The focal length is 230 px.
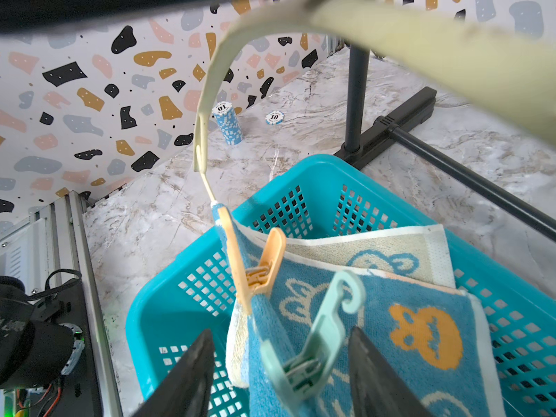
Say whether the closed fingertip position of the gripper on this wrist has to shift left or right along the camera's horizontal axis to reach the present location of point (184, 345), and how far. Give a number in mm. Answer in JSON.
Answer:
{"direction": "left", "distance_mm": 96}

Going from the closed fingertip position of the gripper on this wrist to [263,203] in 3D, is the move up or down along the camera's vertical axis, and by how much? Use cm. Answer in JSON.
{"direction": "up", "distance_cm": 5.5}

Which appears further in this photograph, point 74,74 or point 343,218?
point 74,74

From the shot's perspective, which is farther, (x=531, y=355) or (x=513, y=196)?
(x=513, y=196)

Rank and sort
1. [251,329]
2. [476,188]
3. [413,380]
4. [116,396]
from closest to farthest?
[251,329], [413,380], [116,396], [476,188]

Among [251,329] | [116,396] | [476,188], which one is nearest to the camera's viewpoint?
[251,329]

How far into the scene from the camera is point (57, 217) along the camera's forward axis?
18.15 inches

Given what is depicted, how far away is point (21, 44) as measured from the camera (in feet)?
1.15

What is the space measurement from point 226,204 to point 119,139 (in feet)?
0.95

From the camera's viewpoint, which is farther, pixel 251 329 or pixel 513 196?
pixel 513 196

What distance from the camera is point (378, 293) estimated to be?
189 millimetres

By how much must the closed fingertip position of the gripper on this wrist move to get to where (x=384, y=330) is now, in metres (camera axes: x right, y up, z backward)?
(0.078, -0.035, -0.079)

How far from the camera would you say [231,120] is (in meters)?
0.44

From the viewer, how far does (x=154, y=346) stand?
20.5 cm

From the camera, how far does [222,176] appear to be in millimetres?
438

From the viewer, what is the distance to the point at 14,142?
1.330 ft

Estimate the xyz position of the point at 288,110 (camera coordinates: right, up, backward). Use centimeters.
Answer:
(2.3, 20.0, -51.0)

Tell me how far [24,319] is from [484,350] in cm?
41.6

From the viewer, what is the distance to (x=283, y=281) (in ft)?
0.62

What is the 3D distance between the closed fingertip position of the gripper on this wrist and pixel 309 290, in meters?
0.10

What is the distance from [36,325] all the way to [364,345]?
0.36m

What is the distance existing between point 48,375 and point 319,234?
359 mm

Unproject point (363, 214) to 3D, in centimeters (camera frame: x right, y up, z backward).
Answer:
(9.7, -0.6, -26.2)

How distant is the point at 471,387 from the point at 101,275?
46.2cm

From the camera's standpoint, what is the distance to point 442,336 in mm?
176

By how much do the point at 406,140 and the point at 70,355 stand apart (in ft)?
1.76

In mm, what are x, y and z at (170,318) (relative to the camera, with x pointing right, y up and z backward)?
(-109, -104, -238)
